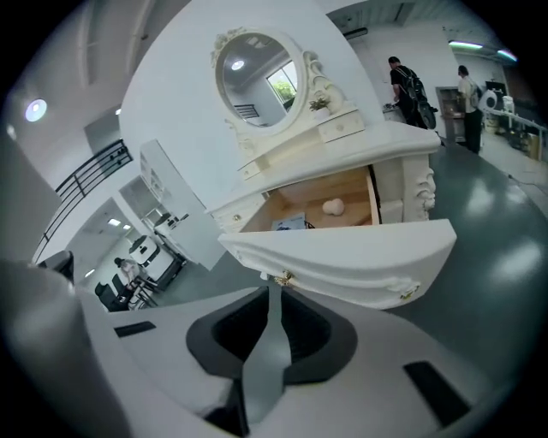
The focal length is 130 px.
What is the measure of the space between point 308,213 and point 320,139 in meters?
0.400

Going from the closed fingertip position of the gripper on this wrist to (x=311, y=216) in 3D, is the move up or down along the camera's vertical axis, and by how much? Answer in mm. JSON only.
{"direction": "up", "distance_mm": 70}

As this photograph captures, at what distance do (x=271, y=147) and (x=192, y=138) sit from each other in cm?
86.3

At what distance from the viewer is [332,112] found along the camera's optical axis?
1.328ft

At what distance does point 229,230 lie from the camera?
2.456 ft

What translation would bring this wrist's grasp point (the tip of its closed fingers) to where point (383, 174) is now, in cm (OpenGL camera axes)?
(26.0, 16.2, -12.9)

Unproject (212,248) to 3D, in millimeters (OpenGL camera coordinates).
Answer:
(-874, -383, -1743)

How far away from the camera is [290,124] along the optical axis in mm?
556

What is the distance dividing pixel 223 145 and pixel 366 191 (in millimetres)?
955

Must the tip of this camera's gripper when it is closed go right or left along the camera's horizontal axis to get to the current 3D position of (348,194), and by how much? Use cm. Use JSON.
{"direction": "right", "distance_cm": 22.7}

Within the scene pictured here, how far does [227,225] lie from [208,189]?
889mm

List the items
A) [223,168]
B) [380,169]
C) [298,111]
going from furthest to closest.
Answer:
[223,168], [298,111], [380,169]

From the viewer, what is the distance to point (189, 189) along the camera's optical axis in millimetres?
1547

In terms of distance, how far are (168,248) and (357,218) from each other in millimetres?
3272

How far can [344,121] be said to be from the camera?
0.362 meters

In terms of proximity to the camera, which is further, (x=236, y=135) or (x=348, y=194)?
(x=236, y=135)

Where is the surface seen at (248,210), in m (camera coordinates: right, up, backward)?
(-0.105, 0.047, -0.540)

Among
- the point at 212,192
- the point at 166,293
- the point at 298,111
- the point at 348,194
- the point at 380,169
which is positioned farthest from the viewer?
the point at 166,293

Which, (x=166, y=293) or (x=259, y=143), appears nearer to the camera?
(x=259, y=143)

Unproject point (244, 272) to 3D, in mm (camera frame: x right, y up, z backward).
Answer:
(-304, -531, -1287)

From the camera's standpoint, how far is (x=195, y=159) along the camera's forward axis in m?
1.086

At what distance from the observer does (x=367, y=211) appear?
26.5 centimetres

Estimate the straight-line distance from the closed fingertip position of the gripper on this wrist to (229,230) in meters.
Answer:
0.681

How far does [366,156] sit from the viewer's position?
0.196 metres

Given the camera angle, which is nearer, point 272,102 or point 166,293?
point 272,102

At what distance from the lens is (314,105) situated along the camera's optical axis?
41.0 centimetres

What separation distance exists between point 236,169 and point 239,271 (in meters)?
1.033
